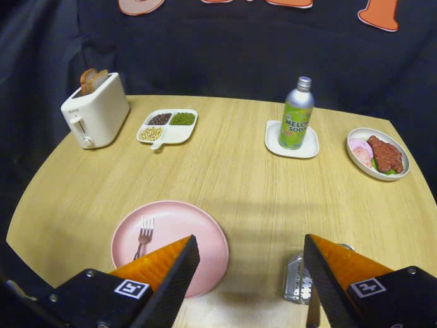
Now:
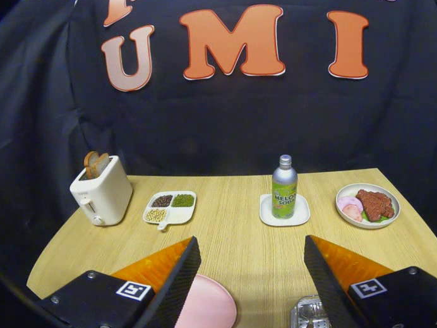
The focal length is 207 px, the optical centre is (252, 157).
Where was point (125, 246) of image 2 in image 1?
[114, 170]
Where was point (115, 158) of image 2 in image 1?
[114, 75]
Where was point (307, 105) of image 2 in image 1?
[330, 42]
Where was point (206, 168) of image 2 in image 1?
[210, 93]
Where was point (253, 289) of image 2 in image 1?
[249, 223]
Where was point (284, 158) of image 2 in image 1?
[303, 80]
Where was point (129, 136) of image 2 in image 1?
[133, 57]
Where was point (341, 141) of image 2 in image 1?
[357, 86]
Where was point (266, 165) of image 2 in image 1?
[277, 92]
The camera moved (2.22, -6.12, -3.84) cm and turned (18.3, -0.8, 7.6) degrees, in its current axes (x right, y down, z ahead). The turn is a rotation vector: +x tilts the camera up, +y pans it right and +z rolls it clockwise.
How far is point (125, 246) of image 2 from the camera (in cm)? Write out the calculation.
Same point in image 1: (114, 170)
Lens distortion: too large to triangulate
Depth ≈ 41.3 cm
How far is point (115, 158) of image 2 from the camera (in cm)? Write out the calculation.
Same point in image 1: (114, 75)
Lens distortion: too large to triangulate
Depth ≈ 55.5 cm
